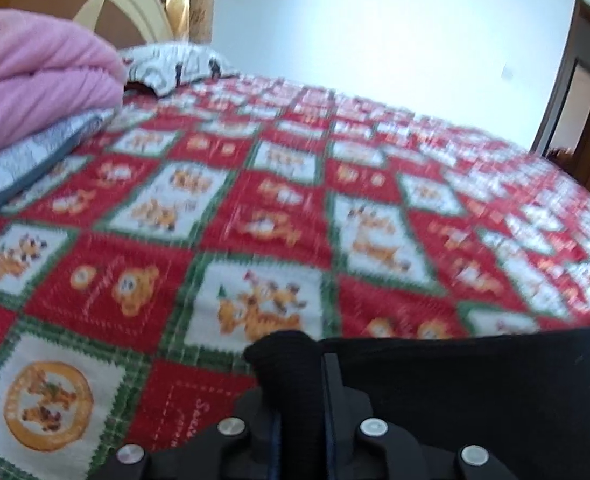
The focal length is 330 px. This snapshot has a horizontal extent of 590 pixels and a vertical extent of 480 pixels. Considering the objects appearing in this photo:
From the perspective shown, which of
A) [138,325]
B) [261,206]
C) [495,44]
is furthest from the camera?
[495,44]

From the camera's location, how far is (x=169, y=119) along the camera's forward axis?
0.485 metres

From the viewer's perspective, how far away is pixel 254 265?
0.219m

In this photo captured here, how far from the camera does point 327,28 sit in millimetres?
1761

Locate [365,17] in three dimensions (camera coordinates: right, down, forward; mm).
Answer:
(422, -1418, 1701)

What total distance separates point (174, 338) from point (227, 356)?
31 millimetres

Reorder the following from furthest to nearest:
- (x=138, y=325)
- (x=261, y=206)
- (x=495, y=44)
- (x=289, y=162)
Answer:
(x=495, y=44) > (x=289, y=162) > (x=261, y=206) > (x=138, y=325)

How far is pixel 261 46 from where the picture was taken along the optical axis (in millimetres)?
1837

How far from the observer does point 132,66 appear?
621 mm

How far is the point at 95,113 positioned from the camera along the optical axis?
0.380 metres

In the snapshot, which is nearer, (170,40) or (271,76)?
(170,40)

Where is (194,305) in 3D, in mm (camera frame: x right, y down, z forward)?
(-58, 37, 181)

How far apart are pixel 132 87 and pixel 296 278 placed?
0.675 meters

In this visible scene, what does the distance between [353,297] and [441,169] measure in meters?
0.419

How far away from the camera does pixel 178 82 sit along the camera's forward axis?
0.744m

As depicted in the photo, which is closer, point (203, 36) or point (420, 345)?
point (420, 345)

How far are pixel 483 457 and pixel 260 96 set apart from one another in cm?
84.6

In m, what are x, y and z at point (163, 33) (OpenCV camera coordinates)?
(-0.561, -0.907, 1.136)

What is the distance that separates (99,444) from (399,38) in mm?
2288

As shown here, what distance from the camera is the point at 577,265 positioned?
381mm

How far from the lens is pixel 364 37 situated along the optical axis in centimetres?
177.9

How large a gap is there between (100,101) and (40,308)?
0.349 m

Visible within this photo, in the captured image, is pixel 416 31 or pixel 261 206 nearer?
pixel 261 206
